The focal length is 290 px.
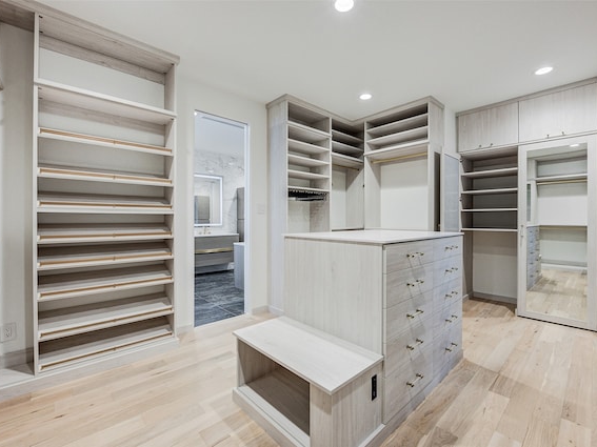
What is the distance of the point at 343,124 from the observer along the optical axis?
430 centimetres

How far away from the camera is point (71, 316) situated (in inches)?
92.3

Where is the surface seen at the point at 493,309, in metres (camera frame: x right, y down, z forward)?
(2.48, 1.10, 3.65)

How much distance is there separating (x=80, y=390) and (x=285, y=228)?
224cm

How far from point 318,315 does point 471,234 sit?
337 centimetres

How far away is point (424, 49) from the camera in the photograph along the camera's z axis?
2473 mm

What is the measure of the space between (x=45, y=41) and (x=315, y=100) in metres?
2.50

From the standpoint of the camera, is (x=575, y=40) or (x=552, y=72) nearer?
(x=575, y=40)

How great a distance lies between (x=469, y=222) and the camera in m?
4.11

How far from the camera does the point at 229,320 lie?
3.38 m

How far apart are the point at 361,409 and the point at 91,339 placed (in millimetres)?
2308

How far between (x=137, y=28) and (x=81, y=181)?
1.28 metres

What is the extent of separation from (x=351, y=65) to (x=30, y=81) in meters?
2.61

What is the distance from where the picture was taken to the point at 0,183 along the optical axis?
218 cm

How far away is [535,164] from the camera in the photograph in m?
3.30

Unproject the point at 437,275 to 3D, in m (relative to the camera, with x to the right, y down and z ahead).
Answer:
(0.96, 0.36, 2.00)

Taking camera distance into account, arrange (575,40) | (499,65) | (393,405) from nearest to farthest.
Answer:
(393,405), (575,40), (499,65)

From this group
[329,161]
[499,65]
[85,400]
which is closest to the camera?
[85,400]

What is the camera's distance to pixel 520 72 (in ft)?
9.22

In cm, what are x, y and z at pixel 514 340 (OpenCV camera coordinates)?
(208, 113, 276)

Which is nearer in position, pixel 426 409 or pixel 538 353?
pixel 426 409

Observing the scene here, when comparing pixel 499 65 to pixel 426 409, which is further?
pixel 499 65

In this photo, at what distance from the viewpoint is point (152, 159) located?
2794 millimetres
